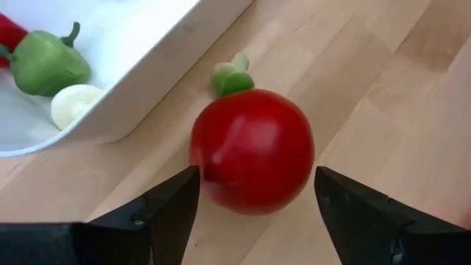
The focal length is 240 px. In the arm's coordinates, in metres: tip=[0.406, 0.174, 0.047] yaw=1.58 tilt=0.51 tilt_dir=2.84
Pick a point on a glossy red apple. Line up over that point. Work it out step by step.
Glossy red apple: at (252, 149)
Spot straight below the gripper: (259, 176)
Gap right in the picture ≈ -0.005 m
Gap up in the picture ≈ 0.012 m
Picture right, in the arm's axes = (cos(yaw), sin(yaw)) = (cos(1.58), sin(1.58)) = (-0.009, 1.000)
Picture up, in the arm's axes = (-sin(yaw), cos(yaw)) = (-1.000, -0.009)
Move = gap right · picture right + gap up · picture up = -0.005 · (-0.009, 1.000) + 0.012 · (-1.000, -0.009) = (-0.012, -0.005) m
Goal = tip + move = (0.406, 0.174) + (-0.012, -0.005) = (0.394, 0.169) m
Distance to move = √((-0.012)² + (-0.005)²) = 0.013 m
Already lined up (within 0.02 m)? 0.013 < 0.02, so yes
